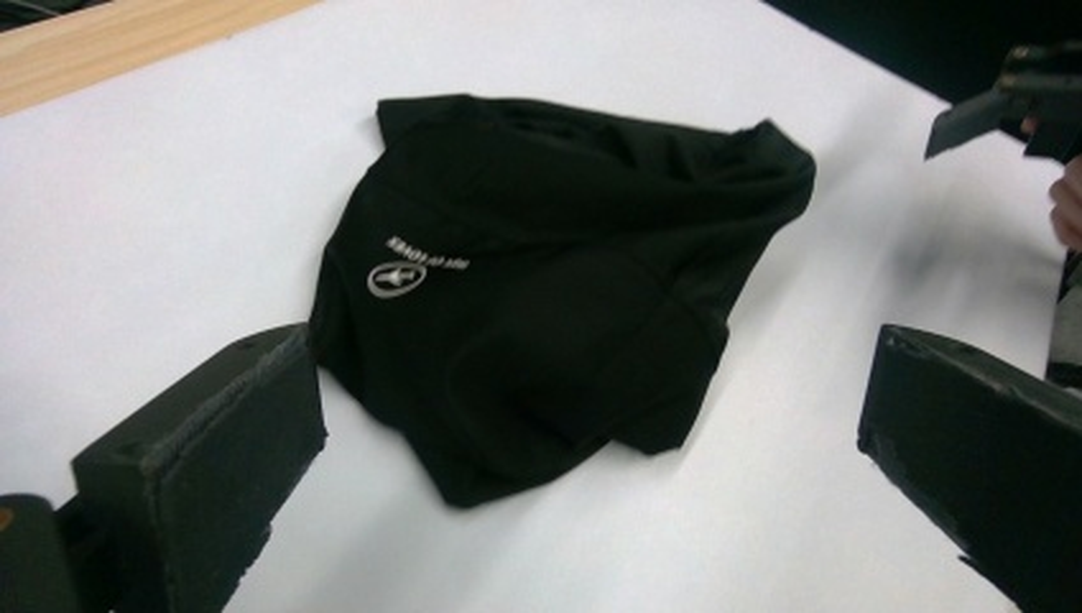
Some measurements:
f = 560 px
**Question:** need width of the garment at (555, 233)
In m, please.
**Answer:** 0.175 m

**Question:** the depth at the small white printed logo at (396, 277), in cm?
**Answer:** 23.0 cm

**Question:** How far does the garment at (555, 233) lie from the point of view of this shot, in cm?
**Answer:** 24.2 cm

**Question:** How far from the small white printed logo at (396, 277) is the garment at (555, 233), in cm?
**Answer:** 7.0 cm

